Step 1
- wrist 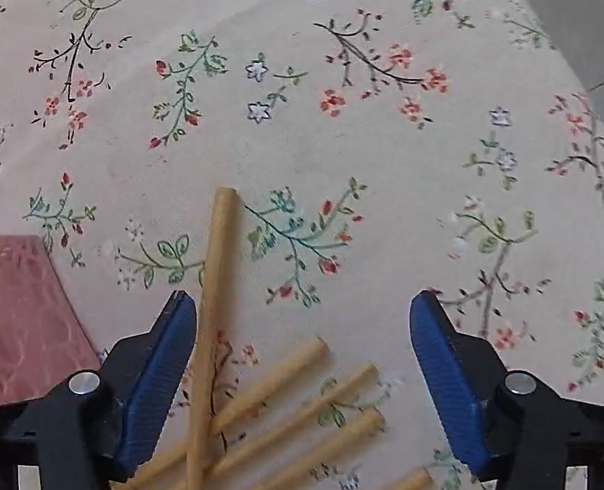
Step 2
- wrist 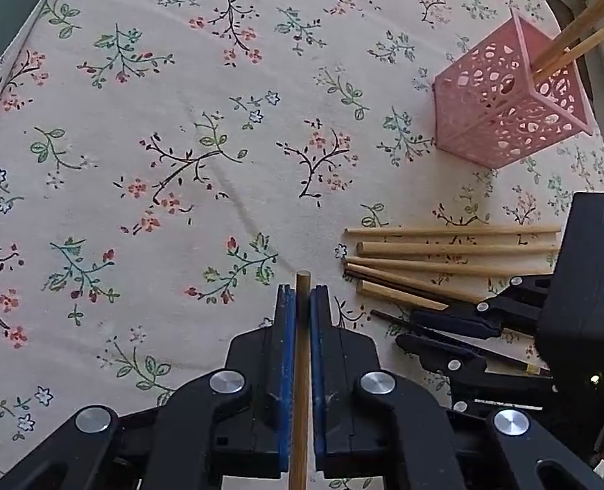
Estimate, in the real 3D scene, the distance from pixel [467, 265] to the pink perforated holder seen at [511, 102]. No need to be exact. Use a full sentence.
Pixel [467, 265] and the pink perforated holder seen at [511, 102] sit about 12 centimetres from each other.
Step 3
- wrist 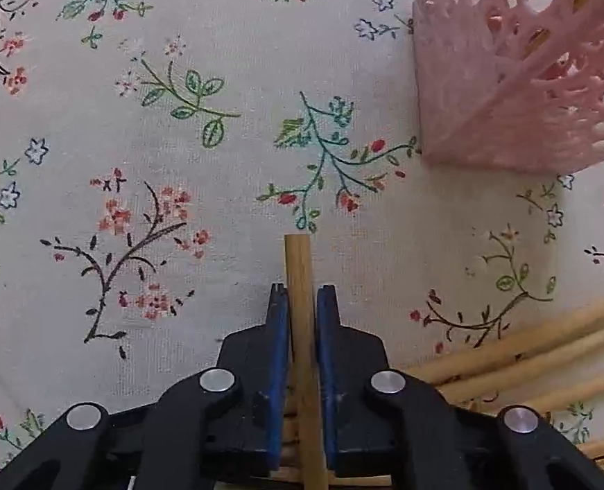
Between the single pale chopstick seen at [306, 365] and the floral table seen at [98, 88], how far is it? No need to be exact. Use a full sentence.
The 3D distance between the floral table seen at [98, 88] and the single pale chopstick seen at [306, 365] comes to 11 centimetres.
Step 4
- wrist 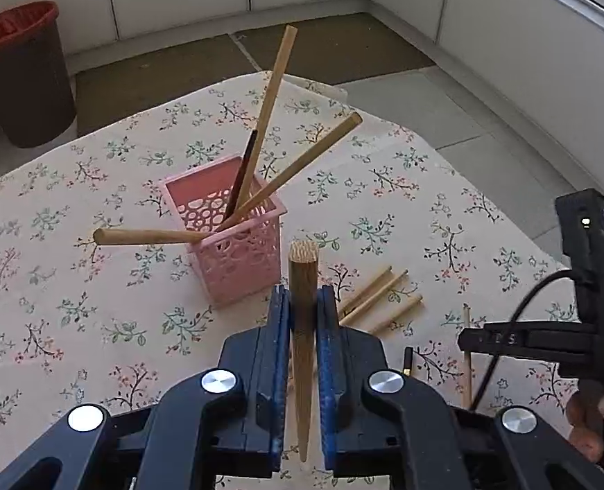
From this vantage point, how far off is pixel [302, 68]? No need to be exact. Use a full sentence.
The distance from the camera to pixel [302, 68] is 108 centimetres.
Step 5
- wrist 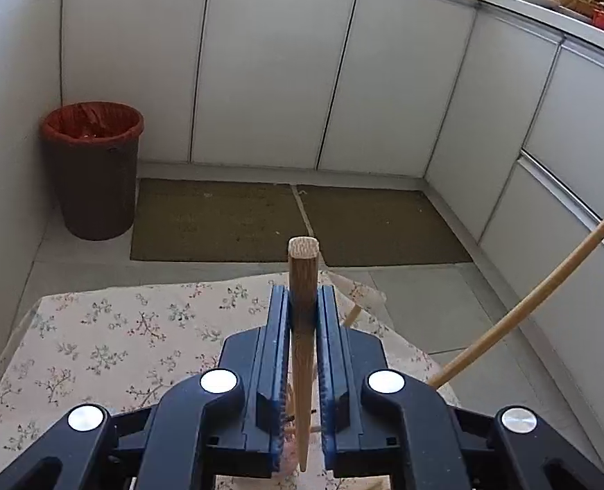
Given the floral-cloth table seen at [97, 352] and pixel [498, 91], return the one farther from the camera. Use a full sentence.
Of the floral-cloth table seen at [97, 352] and pixel [498, 91], the one farther from the camera is pixel [498, 91].
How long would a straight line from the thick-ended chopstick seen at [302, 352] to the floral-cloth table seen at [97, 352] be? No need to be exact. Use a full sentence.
The straight-line distance between the thick-ended chopstick seen at [302, 352] and the floral-cloth table seen at [97, 352] is 47 centimetres.
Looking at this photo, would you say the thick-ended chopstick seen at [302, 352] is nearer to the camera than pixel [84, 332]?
Yep
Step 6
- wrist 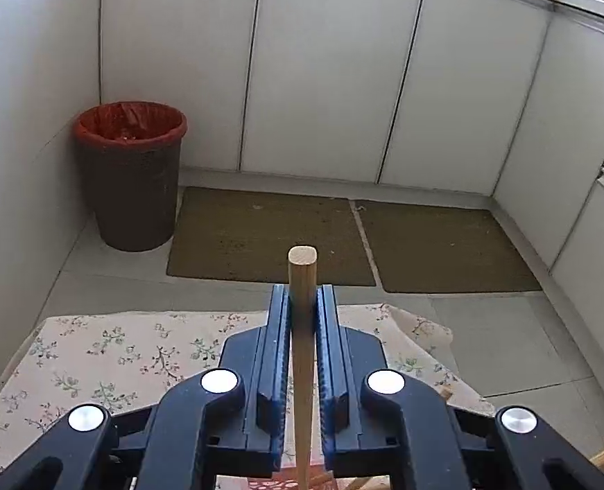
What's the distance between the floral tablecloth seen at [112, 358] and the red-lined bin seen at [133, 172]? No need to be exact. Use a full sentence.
In the real scene, the floral tablecloth seen at [112, 358] and the red-lined bin seen at [133, 172] are separated by 50 centimetres, point to point.
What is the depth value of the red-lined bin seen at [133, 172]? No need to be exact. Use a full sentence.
The photo places the red-lined bin seen at [133, 172] at a depth of 84 centimetres.
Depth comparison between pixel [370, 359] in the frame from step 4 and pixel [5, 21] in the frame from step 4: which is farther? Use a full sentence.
Checking pixel [370, 359] in the frame from step 4 against pixel [5, 21] in the frame from step 4, the farther from the camera turns out to be pixel [5, 21] in the frame from step 4.
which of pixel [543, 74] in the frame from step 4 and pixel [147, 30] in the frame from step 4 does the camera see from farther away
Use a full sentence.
For pixel [543, 74] in the frame from step 4 versus pixel [147, 30] in the frame from step 4, the deeper object is pixel [147, 30] in the frame from step 4.
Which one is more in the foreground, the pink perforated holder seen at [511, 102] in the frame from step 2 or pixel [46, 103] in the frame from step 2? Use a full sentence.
From the camera's viewpoint, the closer of the pink perforated holder seen at [511, 102] in the frame from step 2 and pixel [46, 103] in the frame from step 2 is pixel [46, 103] in the frame from step 2.
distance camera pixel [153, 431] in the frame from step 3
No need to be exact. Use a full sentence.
The range from the camera to pixel [153, 431] in the frame from step 3 is 7 centimetres.
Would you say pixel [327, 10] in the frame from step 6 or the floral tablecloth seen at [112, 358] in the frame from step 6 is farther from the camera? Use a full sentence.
Of pixel [327, 10] in the frame from step 6 and the floral tablecloth seen at [112, 358] in the frame from step 6, the more remote from the camera is pixel [327, 10] in the frame from step 6.
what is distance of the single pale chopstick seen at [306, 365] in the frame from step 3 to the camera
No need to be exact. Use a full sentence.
The distance from the camera to the single pale chopstick seen at [306, 365] in the frame from step 3 comes out to 11 centimetres.
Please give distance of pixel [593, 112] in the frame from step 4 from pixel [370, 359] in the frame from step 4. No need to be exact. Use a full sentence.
Measured in 3D, the distance from pixel [593, 112] in the frame from step 4 to pixel [370, 359] in the frame from step 4 is 86 centimetres.
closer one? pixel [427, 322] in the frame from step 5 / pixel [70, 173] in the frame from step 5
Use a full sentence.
Depth-wise, of pixel [427, 322] in the frame from step 5 and pixel [70, 173] in the frame from step 5, the nearer is pixel [70, 173] in the frame from step 5.
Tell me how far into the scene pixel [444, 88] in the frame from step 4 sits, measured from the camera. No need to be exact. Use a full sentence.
The camera sees pixel [444, 88] in the frame from step 4 at a depth of 105 centimetres.
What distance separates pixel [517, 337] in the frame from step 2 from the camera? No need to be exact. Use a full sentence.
Relative to the camera, pixel [517, 337] in the frame from step 2 sits at a depth of 31 centimetres.
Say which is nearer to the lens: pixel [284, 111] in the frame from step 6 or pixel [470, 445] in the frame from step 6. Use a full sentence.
Depth-wise, of pixel [284, 111] in the frame from step 6 and pixel [470, 445] in the frame from step 6, the nearer is pixel [470, 445] in the frame from step 6.
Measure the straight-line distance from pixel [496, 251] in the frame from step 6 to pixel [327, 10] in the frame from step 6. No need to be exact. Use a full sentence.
A straight line from pixel [496, 251] in the frame from step 6 to pixel [327, 10] in the frame from step 6 would be 83 centimetres long.
